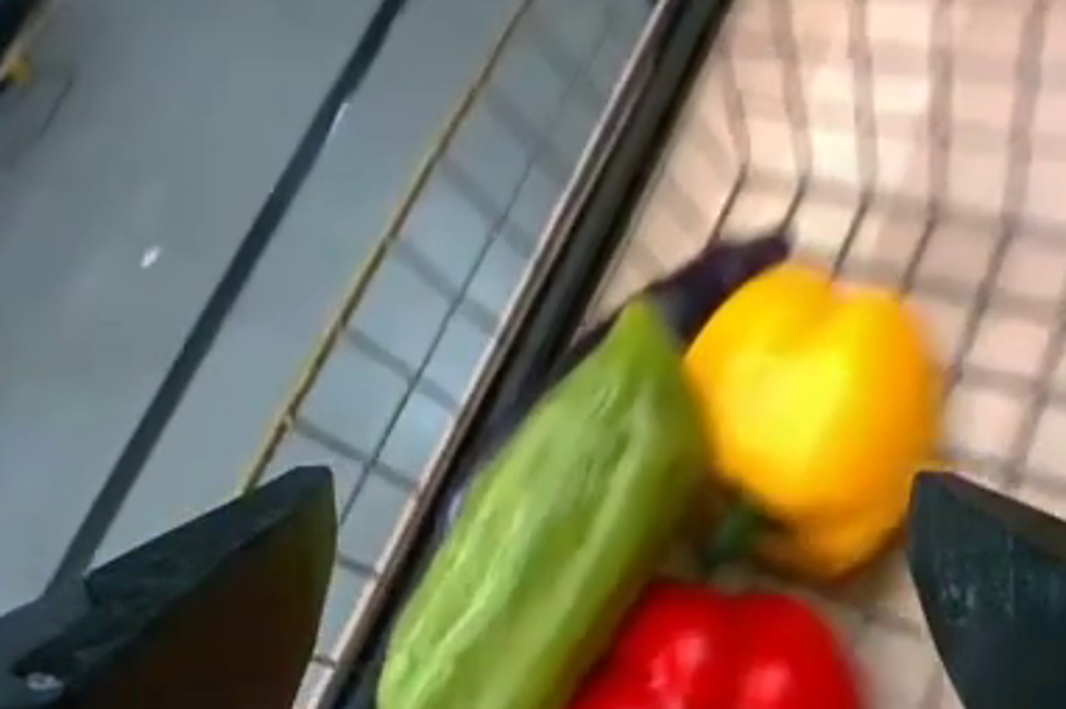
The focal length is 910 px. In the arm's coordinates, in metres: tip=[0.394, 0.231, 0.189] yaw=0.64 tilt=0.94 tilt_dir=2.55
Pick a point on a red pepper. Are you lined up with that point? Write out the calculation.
Red pepper: pixel (724, 702)
Going straight down, the gripper lands at: (830, 678)
Error right in the picture: about -0.024 m
Error up in the picture: about -0.005 m
Picture right, in the arm's axes = (cos(yaw), sin(yaw)) = (cos(0.64), sin(0.64)) = (0.802, 0.597)
Picture up, in the arm's axes = (-sin(yaw), cos(yaw)) = (-0.597, 0.802)
Move = error right * picture right + error up * picture up = -0.024 * (0.802, 0.597) + (-0.005) * (-0.597, 0.802) = (-0.016, -0.018) m
New position = tip + move = (0.394, 0.231) + (-0.016, -0.018) = (0.378, 0.213) m
Distance to move = sqrt((-0.016)^2 + (-0.018)^2) = 0.024 m
Lined up (within 0.02 m)? 0.024 >= 0.02, so no
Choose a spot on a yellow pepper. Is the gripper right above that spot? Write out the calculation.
Yellow pepper: pixel (807, 406)
Going straight down, the gripper lands at: (830, 678)
Error right in the picture: about 0.005 m (measured parallel to the ground, though from here the point appears left of the landing spot)
Error up in the picture: about 0.069 m
Picture right, in the arm's axes = (cos(yaw), sin(yaw)) = (cos(0.64), sin(0.64)) = (0.802, 0.597)
Picture up, in the arm's axes = (-sin(yaw), cos(yaw)) = (-0.597, 0.802)
Move = error right * picture right + error up * picture up = 0.005 * (0.802, 0.597) + 0.069 * (-0.597, 0.802) = (-0.037, 0.058) m
New position = tip + move = (0.394, 0.231) + (-0.037, 0.058) = (0.357, 0.289) m
Distance to move = sqrt((-0.037)^2 + 0.058^2) = 0.069 m
Lined up (within 0.02 m)? 0.069 >= 0.02, so no
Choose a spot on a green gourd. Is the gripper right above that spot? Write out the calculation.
Green gourd: pixel (542, 531)
Going straight down, the gripper lands at: (830, 678)
Error right in the picture: about -0.055 m
Error up in the picture: about 0.031 m
Picture right, in the arm's axes = (cos(yaw), sin(yaw)) = (cos(0.64), sin(0.64)) = (0.802, 0.597)
Picture up, in the arm's axes = (-sin(yaw), cos(yaw)) = (-0.597, 0.802)
Move = error right * picture right + error up * picture up = -0.055 * (0.802, 0.597) + 0.031 * (-0.597, 0.802) = (-0.063, -0.008) m
New position = tip + move = (0.394, 0.231) + (-0.063, -0.008) = (0.331, 0.223) m
Distance to move = sqrt((-0.063)^2 + (-0.008)^2) = 0.064 m
Lined up (within 0.02 m)? 0.064 >= 0.02, so no
